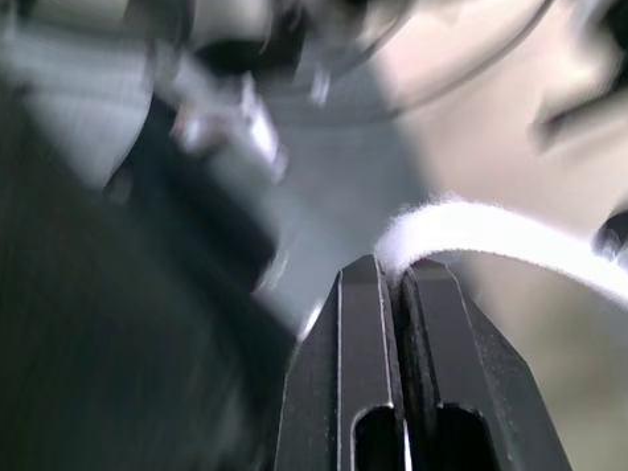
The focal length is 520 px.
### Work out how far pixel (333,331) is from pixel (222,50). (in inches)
The real-world distance between pixel (333,331) and pixel (222,50) is approximately 10.1 inches.

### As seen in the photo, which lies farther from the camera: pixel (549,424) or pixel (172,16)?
Comparing pixel (549,424) with pixel (172,16), the object at greater depth is pixel (172,16).

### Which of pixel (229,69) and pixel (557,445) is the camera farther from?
Between pixel (229,69) and pixel (557,445), the object deeper in the scene is pixel (229,69).

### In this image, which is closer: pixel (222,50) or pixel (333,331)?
Between pixel (222,50) and pixel (333,331), the one that comes first in depth is pixel (333,331).

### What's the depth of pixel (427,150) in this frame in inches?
The camera sees pixel (427,150) at a depth of 12.1 inches.

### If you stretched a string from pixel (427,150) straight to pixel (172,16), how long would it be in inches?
The real-world distance between pixel (427,150) and pixel (172,16) is approximately 6.4 inches.

